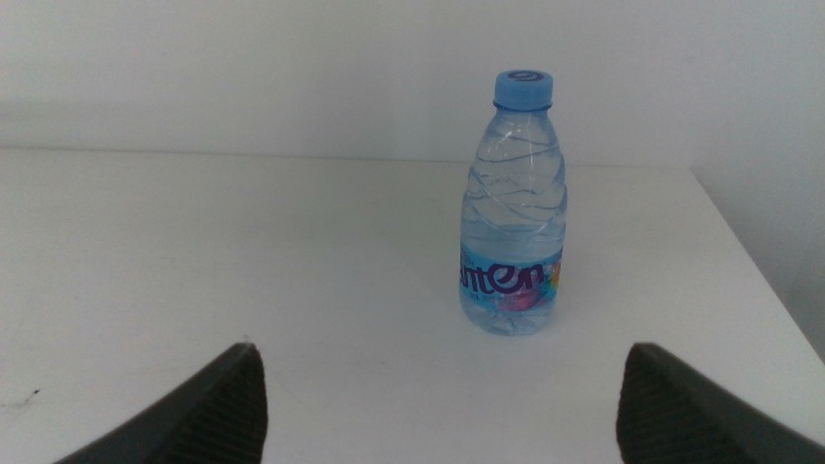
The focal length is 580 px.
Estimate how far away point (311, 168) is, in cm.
62.6
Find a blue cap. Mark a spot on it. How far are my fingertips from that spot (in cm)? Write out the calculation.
Where the fingertips would meet: at (439, 392), depth ≈ 11.9 cm
Blue cap: at (522, 84), depth ≈ 31.1 cm
Ahead = object depth - fingertip depth = 31.1 - 11.9 = 19.2 cm
Right of the fingertips ≈ 5.6 cm
Down from the fingertips ≈ -11.2 cm
Total distance = √(ahead² + right² + down²) = √(19.2² + 5.6² + (-11.2)²) = 22.9 cm
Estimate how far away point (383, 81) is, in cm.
59.4
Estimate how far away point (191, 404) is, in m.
0.09
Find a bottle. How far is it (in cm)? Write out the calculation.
Position in the image: (513, 208)
Opposite edges: (507, 334), (521, 70)
Size in the image = √((521 - 507)² + (334 - 70)²) = 264 px
True size ≈ 16.5 cm
Distance from the camera = focal length × true size / size in the image = 580 × 16.5 / 264 = 36.2 cm
